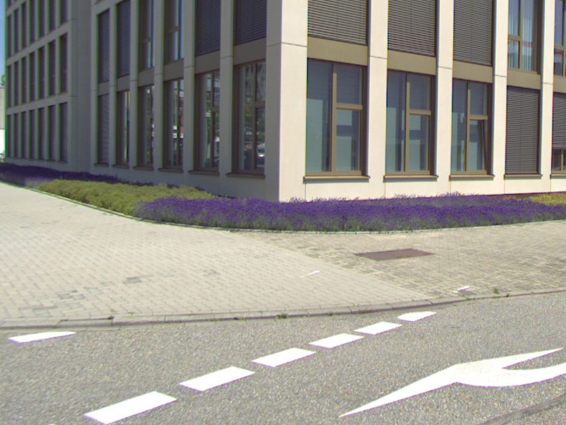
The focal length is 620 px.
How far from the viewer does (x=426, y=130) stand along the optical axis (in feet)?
61.6

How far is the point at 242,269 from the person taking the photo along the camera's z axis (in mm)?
8838

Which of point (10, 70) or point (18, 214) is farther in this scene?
point (10, 70)

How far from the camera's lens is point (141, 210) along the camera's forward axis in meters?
13.7

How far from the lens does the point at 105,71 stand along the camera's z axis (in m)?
28.3

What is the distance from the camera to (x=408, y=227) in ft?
41.2

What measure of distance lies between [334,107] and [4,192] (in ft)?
40.1

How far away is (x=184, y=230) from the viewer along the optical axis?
40.1 feet

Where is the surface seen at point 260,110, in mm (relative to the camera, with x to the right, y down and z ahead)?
(-607, -2759, 17394)

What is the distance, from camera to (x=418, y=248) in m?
10.4

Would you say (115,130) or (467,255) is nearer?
(467,255)

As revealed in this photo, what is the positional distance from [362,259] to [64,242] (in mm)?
5072

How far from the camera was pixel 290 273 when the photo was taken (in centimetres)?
861

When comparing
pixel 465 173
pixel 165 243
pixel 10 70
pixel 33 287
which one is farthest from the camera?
pixel 10 70

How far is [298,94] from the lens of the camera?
51.3ft

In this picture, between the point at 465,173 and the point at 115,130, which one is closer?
the point at 465,173

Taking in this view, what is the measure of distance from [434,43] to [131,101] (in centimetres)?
1244

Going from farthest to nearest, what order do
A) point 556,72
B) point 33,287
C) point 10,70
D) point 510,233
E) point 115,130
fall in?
point 10,70 → point 115,130 → point 556,72 → point 510,233 → point 33,287

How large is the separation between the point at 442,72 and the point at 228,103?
6.47 metres

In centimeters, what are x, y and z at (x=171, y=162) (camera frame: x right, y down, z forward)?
(-388, -175, 2277)

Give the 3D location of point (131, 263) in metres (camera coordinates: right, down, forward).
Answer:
(-2.13, 0.68, 9.32)

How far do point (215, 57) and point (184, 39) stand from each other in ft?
7.21

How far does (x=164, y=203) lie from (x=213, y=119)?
6.51 metres
